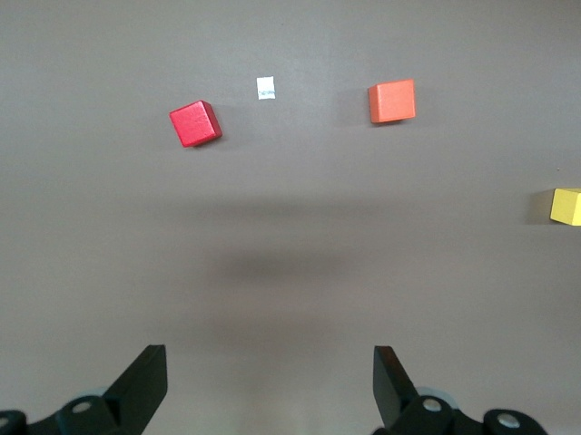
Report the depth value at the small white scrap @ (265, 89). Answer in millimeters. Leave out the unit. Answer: 504
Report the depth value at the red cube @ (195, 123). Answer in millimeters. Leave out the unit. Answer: 472
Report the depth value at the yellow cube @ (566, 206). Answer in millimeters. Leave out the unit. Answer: 528
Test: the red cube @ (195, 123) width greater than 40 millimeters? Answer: yes
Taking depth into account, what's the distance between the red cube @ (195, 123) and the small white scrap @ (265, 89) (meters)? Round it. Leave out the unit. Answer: 0.11
